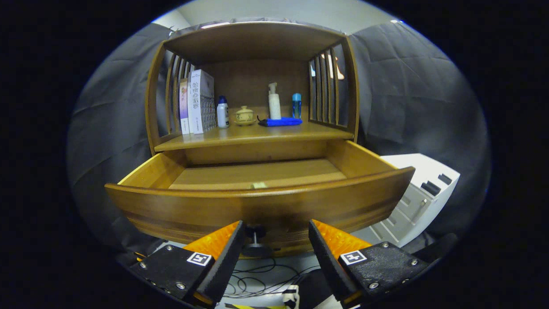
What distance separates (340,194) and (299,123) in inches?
15.98

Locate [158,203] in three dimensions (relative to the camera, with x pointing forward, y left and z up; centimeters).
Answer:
(12.1, 13.8, -6.4)

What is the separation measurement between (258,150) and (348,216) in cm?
36.0

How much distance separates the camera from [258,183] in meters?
0.345

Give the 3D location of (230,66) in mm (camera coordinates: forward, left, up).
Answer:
(521, 198, 463)

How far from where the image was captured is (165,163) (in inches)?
12.44

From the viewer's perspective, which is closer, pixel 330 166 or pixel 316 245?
pixel 316 245

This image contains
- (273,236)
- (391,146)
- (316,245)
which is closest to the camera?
(316,245)

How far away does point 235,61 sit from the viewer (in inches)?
20.33

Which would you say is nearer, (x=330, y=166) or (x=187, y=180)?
(x=187, y=180)

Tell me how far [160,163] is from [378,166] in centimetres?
50.2

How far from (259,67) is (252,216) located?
0.668 metres

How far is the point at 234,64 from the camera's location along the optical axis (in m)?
0.520

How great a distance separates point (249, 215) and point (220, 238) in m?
0.044

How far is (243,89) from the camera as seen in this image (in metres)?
0.573

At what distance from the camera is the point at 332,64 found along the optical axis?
0.363 m

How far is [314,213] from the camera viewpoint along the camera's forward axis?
0.475 ft

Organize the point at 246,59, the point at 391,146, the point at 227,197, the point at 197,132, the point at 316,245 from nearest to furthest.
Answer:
the point at 316,245
the point at 227,197
the point at 197,132
the point at 246,59
the point at 391,146

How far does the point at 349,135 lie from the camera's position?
13.53 inches

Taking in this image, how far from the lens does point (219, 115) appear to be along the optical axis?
471mm

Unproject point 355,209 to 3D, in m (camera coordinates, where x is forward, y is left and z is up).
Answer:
(0.155, -0.106, -0.081)

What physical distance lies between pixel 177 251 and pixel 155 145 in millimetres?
360

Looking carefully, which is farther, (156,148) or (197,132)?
(197,132)
